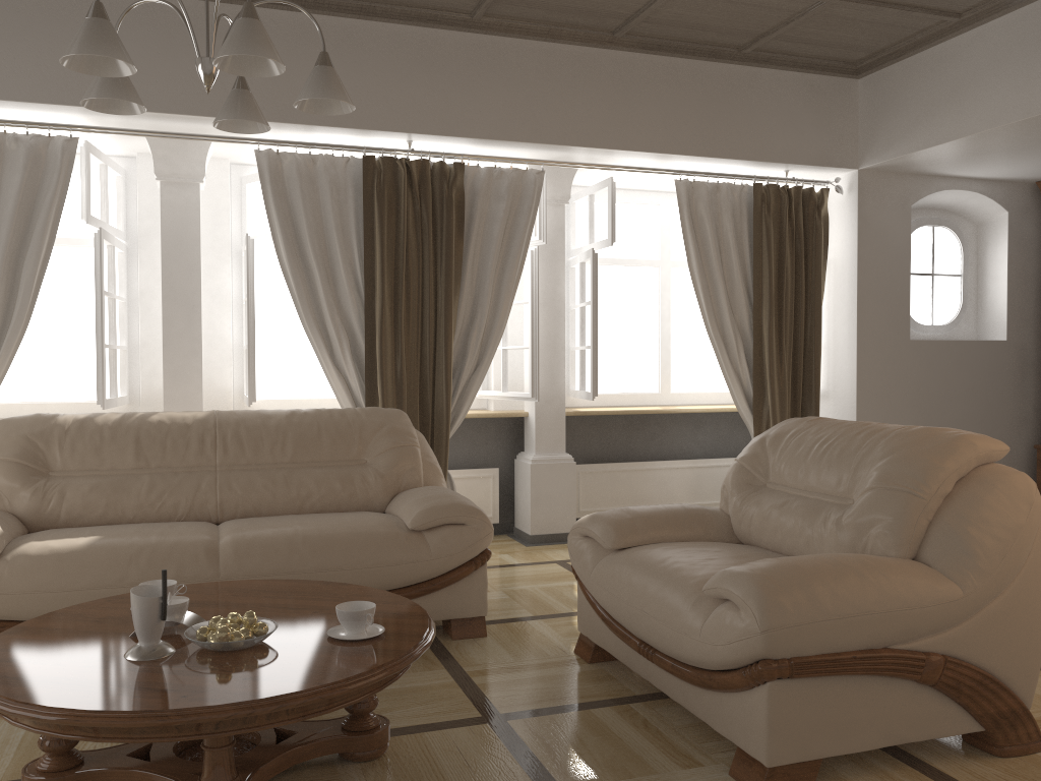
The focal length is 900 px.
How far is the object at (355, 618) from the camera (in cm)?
236.5
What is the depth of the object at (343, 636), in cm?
237.1
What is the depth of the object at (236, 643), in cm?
229.3
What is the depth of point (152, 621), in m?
2.162
